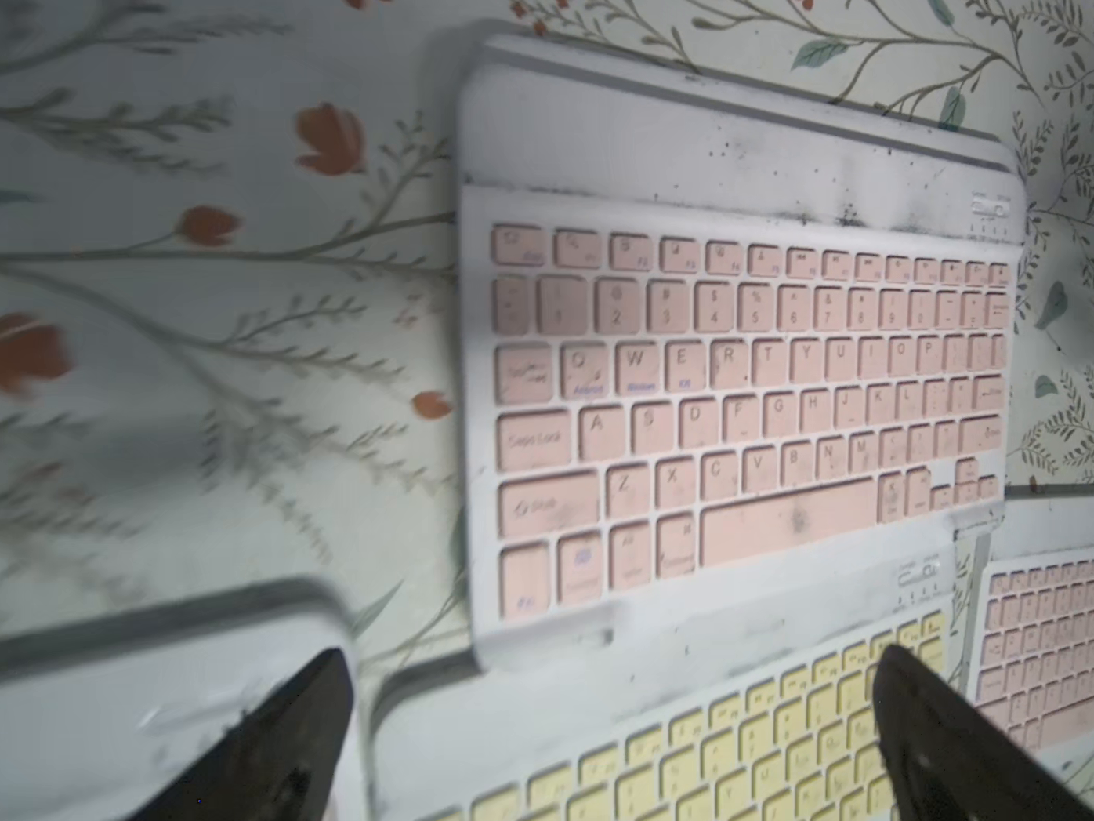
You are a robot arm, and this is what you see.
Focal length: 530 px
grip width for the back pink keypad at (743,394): 10.2 cm
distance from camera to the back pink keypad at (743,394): 18.0 cm
